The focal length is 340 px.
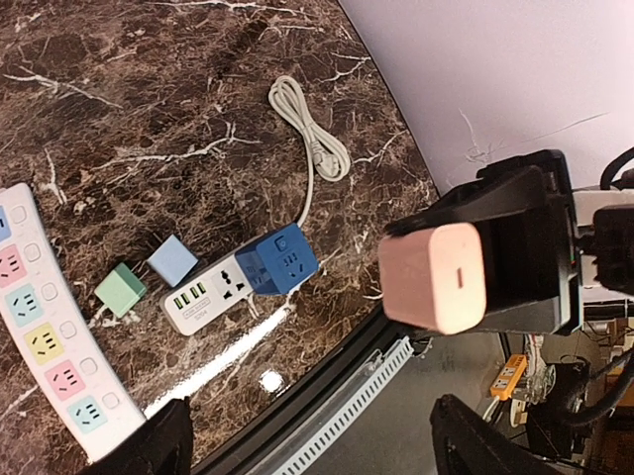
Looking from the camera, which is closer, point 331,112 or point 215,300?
point 215,300

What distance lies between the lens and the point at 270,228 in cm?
45.3

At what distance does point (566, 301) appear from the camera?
13.7cm

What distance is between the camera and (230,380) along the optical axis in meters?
0.389

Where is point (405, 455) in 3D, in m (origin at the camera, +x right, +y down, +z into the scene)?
(0.186, 0.416, 0.543)

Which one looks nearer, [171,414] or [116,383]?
[171,414]

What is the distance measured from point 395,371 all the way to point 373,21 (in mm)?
719

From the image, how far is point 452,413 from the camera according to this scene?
81mm

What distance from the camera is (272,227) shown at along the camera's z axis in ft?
1.497

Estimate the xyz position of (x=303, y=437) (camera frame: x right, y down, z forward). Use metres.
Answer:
(-0.007, 0.284, 0.430)

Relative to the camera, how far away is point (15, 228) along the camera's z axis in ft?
0.812

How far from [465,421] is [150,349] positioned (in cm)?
35.3

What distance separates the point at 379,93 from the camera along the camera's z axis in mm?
640

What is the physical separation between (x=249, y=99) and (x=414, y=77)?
40.1cm

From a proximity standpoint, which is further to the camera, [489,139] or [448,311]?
[489,139]

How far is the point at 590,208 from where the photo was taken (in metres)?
0.134

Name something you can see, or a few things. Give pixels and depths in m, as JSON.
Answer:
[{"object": "plug", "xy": [434, 277], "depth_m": 0.121}]

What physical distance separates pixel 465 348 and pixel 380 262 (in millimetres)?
666
